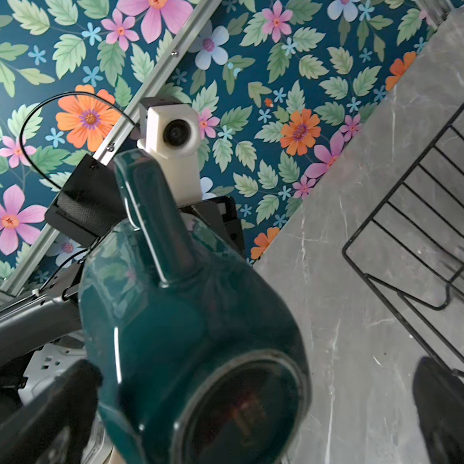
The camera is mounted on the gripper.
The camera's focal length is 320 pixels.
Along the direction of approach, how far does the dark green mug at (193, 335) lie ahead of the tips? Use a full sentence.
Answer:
Along the tool axis, the dark green mug at (193, 335) sits beyond the tool tip by 8mm.
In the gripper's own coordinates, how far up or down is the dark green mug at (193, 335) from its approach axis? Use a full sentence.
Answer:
The TCP, moving up or down in the tool frame to center on the dark green mug at (193, 335), needs to go 6mm up.
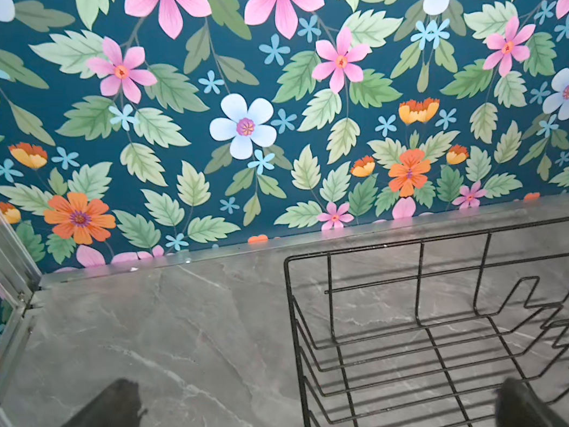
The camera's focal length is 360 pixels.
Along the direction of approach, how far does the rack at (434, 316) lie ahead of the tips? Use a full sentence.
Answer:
Along the tool axis, the rack at (434, 316) sits beyond the tool tip by 291mm.
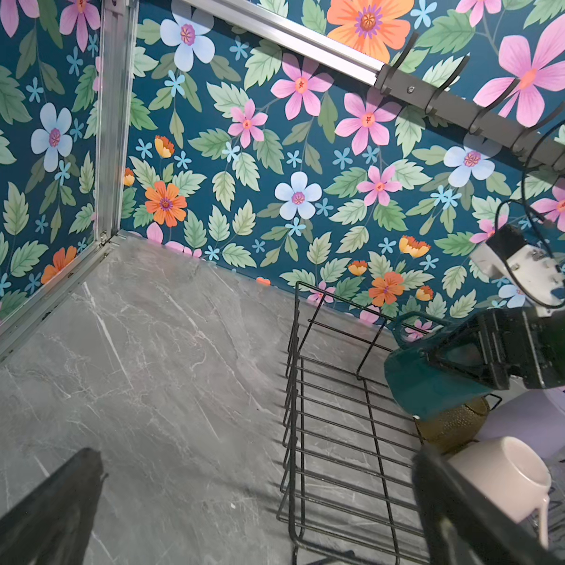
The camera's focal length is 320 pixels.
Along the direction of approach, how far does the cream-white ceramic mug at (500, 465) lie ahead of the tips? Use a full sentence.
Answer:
Along the tool axis, the cream-white ceramic mug at (500, 465) sits beyond the tool tip by 161mm.
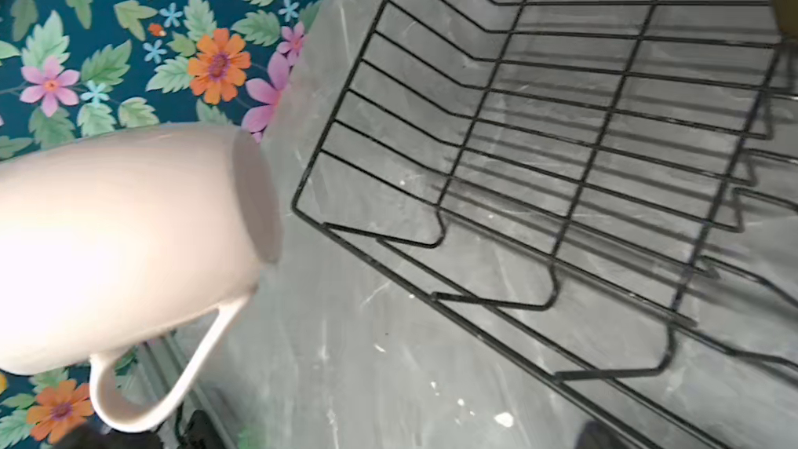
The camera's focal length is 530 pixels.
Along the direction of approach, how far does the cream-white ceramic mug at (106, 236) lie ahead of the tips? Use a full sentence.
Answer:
Along the tool axis, the cream-white ceramic mug at (106, 236) sits beyond the tool tip by 84mm.
